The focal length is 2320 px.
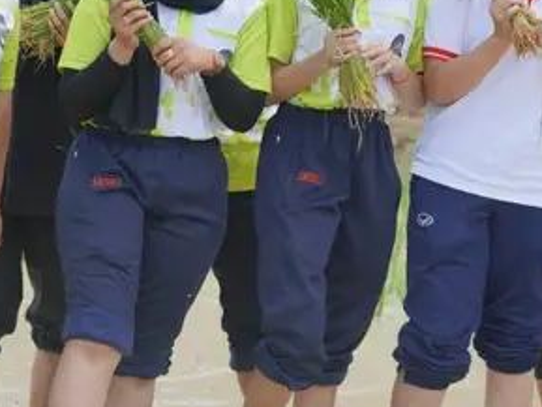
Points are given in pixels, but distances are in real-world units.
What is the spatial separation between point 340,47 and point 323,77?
24 centimetres

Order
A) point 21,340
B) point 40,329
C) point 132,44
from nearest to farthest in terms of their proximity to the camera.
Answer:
point 132,44, point 40,329, point 21,340

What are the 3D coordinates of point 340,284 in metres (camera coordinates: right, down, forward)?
(0.18, 0.21, 6.08)

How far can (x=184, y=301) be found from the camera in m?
5.90

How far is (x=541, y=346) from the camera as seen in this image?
242 inches

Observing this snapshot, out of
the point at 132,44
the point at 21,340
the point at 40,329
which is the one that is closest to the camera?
the point at 132,44

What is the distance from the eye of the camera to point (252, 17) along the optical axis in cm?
582

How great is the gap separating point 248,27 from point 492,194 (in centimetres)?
78

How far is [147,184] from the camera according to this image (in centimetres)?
574

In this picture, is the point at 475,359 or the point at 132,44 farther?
the point at 475,359

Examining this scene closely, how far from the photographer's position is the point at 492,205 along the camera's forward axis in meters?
6.01

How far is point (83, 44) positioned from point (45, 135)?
754mm

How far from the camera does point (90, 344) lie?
566 centimetres

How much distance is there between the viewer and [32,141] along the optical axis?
6.45m

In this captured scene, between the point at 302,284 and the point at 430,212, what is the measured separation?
41 centimetres

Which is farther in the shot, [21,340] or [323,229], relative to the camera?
[21,340]

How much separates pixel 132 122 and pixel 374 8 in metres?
0.74

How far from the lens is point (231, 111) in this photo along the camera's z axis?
570cm

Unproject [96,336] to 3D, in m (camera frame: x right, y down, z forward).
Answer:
(-0.42, 0.32, 5.63)

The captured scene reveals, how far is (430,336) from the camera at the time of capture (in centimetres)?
603

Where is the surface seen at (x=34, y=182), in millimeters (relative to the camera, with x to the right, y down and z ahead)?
(-657, -58, 6460)

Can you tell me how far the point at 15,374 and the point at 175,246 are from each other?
1948 millimetres

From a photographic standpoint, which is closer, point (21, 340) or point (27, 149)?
point (27, 149)
